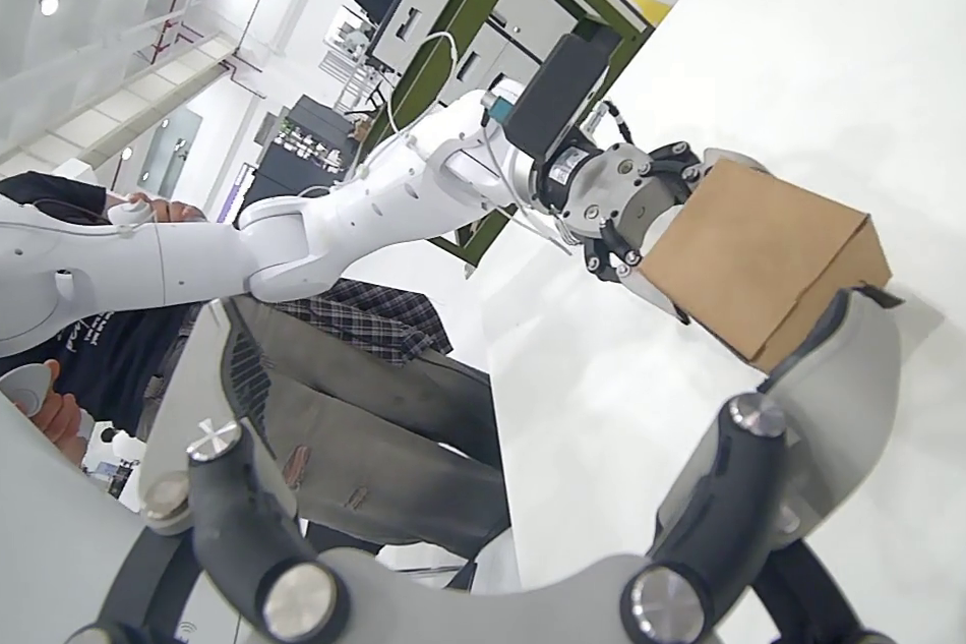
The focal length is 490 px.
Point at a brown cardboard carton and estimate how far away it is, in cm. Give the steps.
Location: (759, 253)
Edges: (715, 333), (822, 197)
Apparent size = √((822 - 715)² + (333 - 197)²) = 173 px
True size ≈ 8.4 cm
Distance = focal length · true size / apparent size = 490 · 8.4 / 173 = 23.8 cm
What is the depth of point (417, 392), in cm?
89.7
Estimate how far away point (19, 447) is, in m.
0.313
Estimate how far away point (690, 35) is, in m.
0.547
